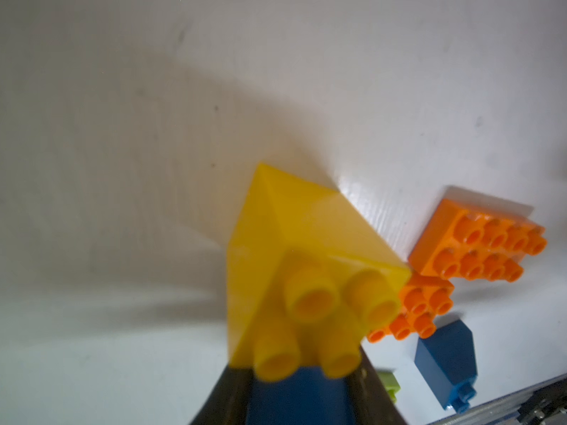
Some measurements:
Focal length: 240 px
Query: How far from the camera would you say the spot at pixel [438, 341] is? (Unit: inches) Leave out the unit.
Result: 5.5
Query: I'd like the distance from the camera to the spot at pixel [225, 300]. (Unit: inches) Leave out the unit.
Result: 3.7
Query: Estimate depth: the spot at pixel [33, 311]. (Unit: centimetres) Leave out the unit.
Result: 7.9
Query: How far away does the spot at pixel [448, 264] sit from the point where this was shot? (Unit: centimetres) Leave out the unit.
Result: 9.3
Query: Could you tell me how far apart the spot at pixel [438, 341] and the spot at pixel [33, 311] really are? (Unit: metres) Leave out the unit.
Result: 0.190
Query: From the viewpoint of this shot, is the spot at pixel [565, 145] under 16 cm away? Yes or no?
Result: yes
